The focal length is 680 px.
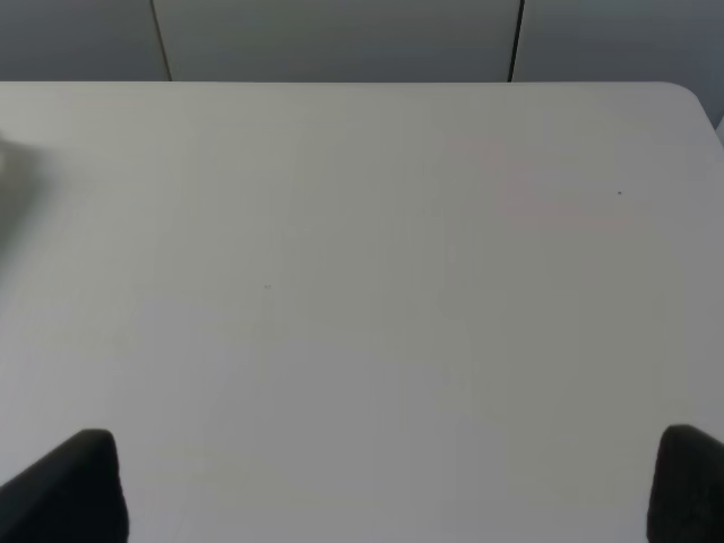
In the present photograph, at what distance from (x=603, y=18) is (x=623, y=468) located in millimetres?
489

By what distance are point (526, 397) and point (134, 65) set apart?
577mm

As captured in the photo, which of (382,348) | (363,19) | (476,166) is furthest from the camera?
(363,19)

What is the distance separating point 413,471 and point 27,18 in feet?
2.11

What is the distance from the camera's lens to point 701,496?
4.02 inches

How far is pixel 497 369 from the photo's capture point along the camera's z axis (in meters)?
0.43

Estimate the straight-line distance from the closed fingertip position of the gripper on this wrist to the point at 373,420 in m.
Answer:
0.29

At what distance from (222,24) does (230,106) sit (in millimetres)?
146

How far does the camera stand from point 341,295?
472 mm

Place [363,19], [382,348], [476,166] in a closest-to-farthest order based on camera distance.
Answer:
1. [382,348]
2. [476,166]
3. [363,19]

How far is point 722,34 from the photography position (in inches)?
27.29

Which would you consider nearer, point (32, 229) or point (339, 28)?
point (32, 229)

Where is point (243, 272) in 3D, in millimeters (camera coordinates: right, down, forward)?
(-83, -3, 488)

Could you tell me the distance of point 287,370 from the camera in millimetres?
431

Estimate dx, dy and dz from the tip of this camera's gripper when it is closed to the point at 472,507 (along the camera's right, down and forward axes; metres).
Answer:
(0.056, 0.094, 0.251)

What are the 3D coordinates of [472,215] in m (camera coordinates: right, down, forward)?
(0.086, -0.047, 0.524)

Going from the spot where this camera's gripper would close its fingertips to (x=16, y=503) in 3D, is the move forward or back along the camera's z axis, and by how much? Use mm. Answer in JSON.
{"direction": "back", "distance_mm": 28}

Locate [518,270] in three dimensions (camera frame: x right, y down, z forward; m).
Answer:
(0.113, -0.004, 0.486)

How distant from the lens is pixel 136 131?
59.9cm

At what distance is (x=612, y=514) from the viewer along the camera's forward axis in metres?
0.37

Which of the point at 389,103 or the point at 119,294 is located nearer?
the point at 119,294

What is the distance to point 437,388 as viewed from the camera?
1.380 feet

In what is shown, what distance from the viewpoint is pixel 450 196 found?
539 millimetres

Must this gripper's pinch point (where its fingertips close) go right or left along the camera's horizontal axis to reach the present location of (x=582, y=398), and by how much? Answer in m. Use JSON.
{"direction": "right", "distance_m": 0.129}

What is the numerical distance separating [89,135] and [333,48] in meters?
0.27

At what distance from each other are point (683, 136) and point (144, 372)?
0.47 meters

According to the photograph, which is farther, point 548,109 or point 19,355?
point 548,109
